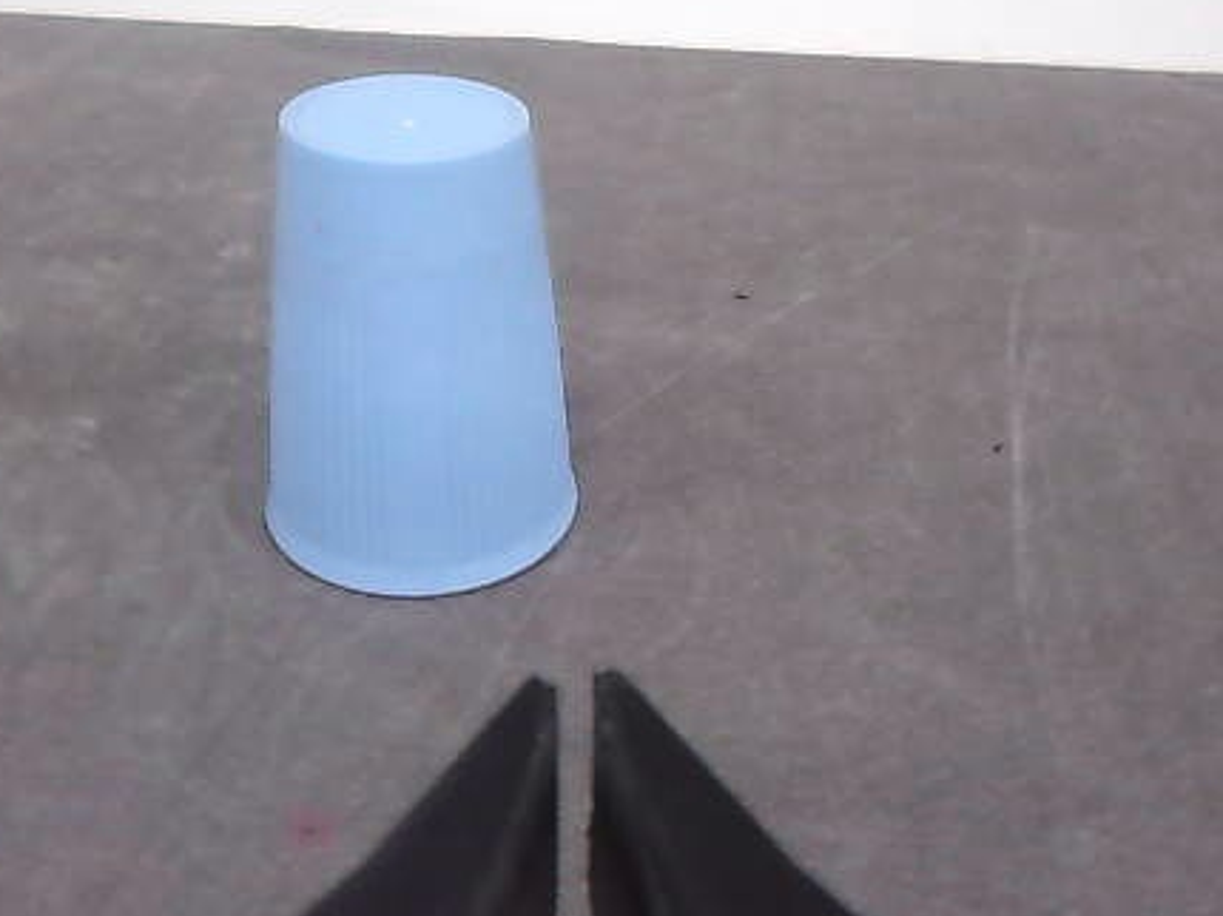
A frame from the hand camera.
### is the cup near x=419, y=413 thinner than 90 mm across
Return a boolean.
True

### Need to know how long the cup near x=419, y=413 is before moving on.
125 mm

